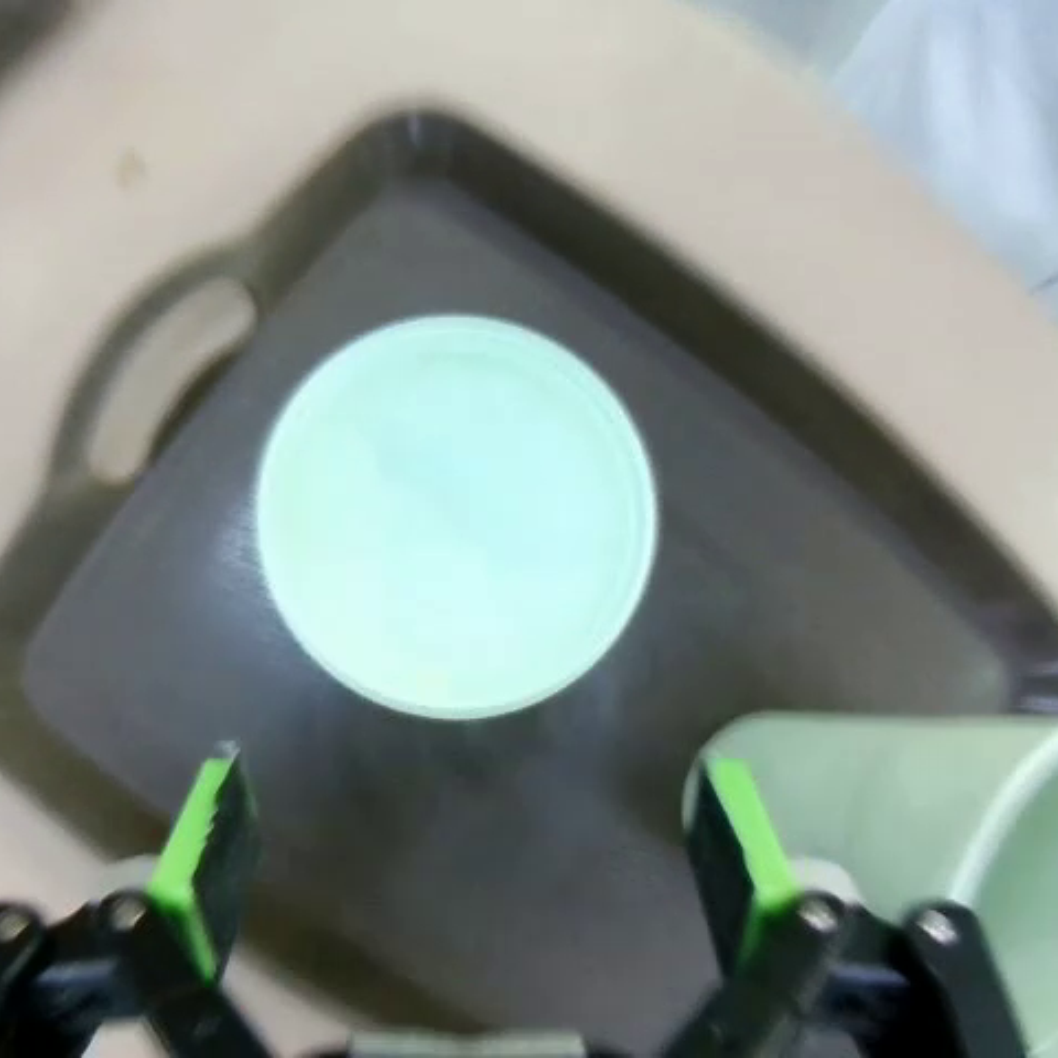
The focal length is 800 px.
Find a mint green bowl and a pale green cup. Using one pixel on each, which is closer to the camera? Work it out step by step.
Mint green bowl: pixel (457, 512), depth ≈ 24.6 cm
Pale green cup: pixel (981, 860), depth ≈ 11.7 cm
Comparison: 11.7 < 24.6
Answer: pale green cup
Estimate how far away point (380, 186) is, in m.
0.28
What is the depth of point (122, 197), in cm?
27.4
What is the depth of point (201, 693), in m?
0.26
